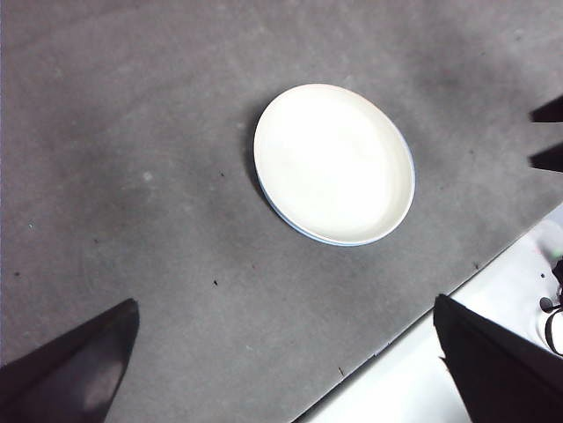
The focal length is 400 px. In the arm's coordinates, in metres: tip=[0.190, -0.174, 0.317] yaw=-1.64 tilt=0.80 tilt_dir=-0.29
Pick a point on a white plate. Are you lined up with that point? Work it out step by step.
White plate: at (335, 167)
Where the gripper would land if lowered vertically: (223, 364)
Error right in the picture: about 0.121 m
Error up in the picture: about 0.222 m
Picture right, in the arm's axes = (cos(yaw), sin(yaw)) = (cos(-1.64), sin(-1.64)) = (-0.069, -0.998)
Picture up, in the arm's axes = (-sin(yaw), cos(yaw)) = (0.998, -0.069)
Move = error right * picture right + error up * picture up = 0.121 * (-0.069, -0.998) + 0.222 * (0.998, -0.069) = (0.213, -0.136) m
Target = tip + move = (0.190, -0.174) + (0.213, -0.136) = (0.403, -0.310) m
Distance to move = sqrt(0.213^2 + (-0.136)^2) = 0.253 m
Lined up (within 0.02 m)? 0.253 >= 0.02, so no
